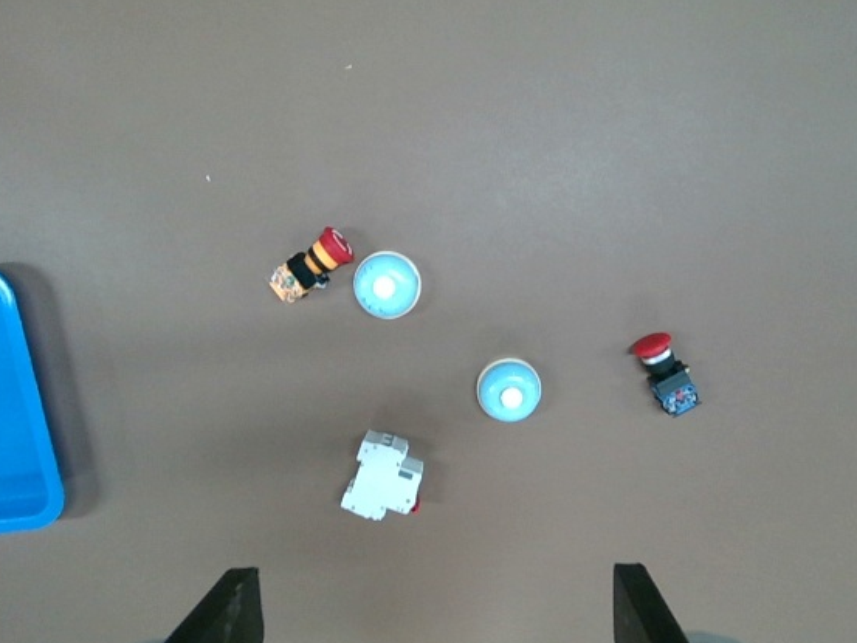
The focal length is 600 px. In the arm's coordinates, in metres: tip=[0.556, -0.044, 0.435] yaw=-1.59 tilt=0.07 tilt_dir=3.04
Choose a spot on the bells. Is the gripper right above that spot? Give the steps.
Bells: pixel (388, 284)
Spot straight below the gripper: (463, 337)
Error right in the image ~ -0.066 m
Error up in the image ~ 0.056 m
Image right, in the arm's axes = (cos(yaw), sin(yaw)) = (cos(-1.59), sin(-1.59)) = (-0.019, -1.000)
Image up, in the arm's axes = (-sin(yaw), cos(yaw)) = (1.000, -0.019)
Move = error right * image right + error up * image up = -0.066 * (-0.019, -1.000) + 0.056 * (1.000, -0.019) = (0.057, 0.065) m
Target = tip + move = (0.556, -0.044) + (0.057, 0.065) = (0.613, 0.021) m
Distance to move = sqrt(0.057**2 + 0.065**2) = 0.086 m
Lined up (within 0.02 m)? 0.086 >= 0.02, so no
